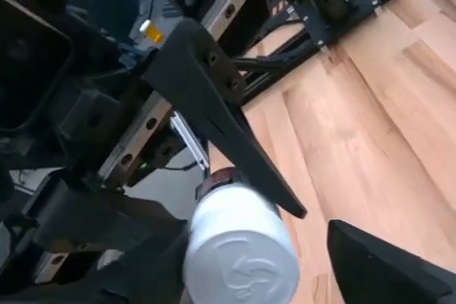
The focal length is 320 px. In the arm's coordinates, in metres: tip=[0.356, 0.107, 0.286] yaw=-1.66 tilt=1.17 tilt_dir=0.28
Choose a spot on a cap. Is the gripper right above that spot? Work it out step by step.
Cap: at (242, 258)
Spot straight below the gripper: (262, 231)
Offset right in the picture ≈ 0.006 m (as if seen from straight overhead; perspective puts the point's pixel left of the landing spot)
Offset up in the picture ≈ -0.018 m
Picture right, in the arm's axes = (cos(yaw), sin(yaw)) = (cos(-1.66), sin(-1.66)) = (-0.089, -0.996)
Picture up, in the arm's axes = (-sin(yaw), cos(yaw)) = (0.996, -0.089)
Move = offset right × picture right + offset up × picture up = 0.006 × (-0.089, -0.996) + (-0.018) × (0.996, -0.089) = (-0.018, -0.004) m
Goal = tip + move = (0.356, 0.107) + (-0.018, -0.004) = (0.338, 0.103) m
Length of the move = √((-0.018)² + (-0.004)²) = 0.018 m
Lined up (within 0.02 m)? 0.018 < 0.02, so yes
